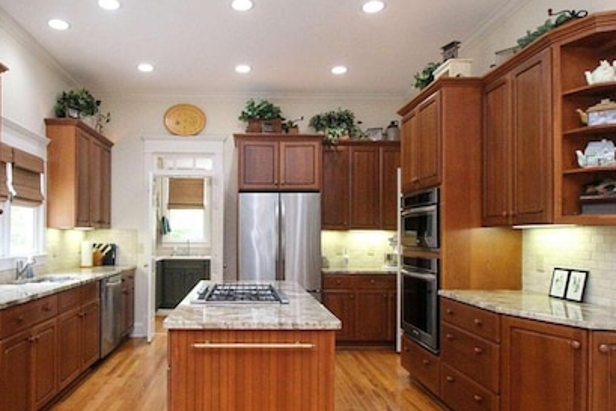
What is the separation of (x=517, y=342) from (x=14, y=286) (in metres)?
3.45

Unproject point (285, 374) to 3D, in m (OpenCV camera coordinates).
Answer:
(-0.11, 0.78, 2.00)

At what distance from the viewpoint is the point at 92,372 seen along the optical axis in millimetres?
3950

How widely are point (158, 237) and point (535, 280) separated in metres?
5.74

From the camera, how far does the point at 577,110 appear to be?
286 centimetres

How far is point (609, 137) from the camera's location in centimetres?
284

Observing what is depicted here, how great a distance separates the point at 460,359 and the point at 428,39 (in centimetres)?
288

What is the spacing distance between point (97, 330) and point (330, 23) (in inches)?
139

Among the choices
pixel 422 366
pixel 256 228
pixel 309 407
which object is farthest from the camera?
pixel 256 228

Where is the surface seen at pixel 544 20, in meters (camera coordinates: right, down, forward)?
(1.64, -1.29, 3.53)

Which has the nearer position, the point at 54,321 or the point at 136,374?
the point at 54,321

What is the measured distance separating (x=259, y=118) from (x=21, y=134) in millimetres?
2526

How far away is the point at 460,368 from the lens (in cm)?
315

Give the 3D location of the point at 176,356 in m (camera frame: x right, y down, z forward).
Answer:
(-0.60, 0.69, 1.92)

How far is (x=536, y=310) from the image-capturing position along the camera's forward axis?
260 centimetres

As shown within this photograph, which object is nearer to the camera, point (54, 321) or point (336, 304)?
point (54, 321)

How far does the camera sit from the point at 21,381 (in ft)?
8.60

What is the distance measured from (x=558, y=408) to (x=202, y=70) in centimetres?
431

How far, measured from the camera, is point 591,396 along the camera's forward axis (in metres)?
2.29

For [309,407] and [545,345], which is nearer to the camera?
[309,407]

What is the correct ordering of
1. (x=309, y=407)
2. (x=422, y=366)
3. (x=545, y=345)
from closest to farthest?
(x=309, y=407) < (x=545, y=345) < (x=422, y=366)

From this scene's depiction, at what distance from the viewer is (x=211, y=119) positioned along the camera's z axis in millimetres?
5649

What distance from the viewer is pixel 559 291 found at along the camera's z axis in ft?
10.2
